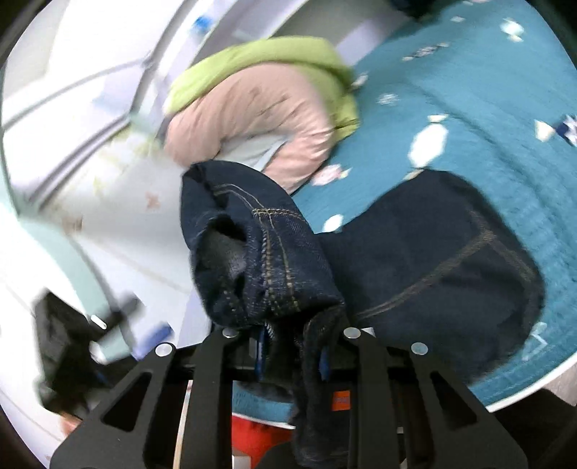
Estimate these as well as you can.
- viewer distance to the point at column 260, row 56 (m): 0.48
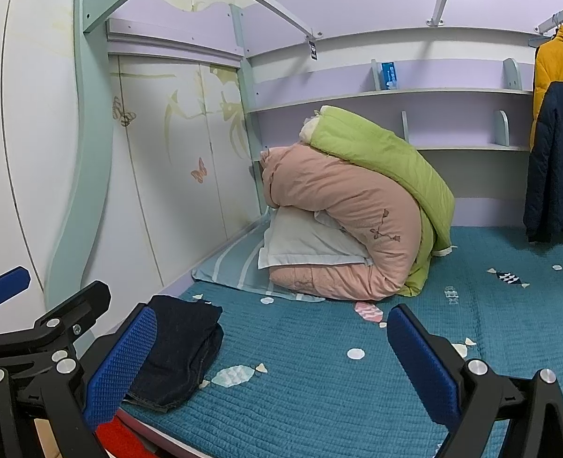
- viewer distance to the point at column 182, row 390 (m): 0.49
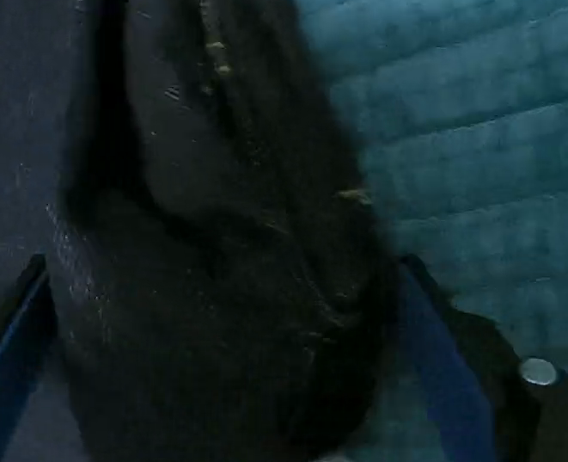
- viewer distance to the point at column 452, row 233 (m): 0.12
